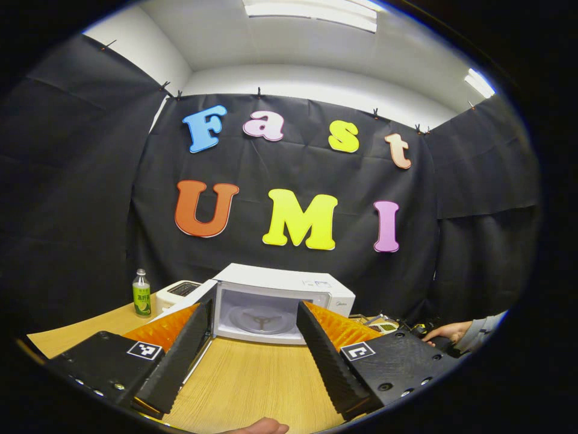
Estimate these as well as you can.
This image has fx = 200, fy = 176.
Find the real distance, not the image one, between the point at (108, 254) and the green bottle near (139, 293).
43.6cm

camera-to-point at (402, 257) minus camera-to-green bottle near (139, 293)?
49.6cm

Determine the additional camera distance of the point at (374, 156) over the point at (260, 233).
13.6cm

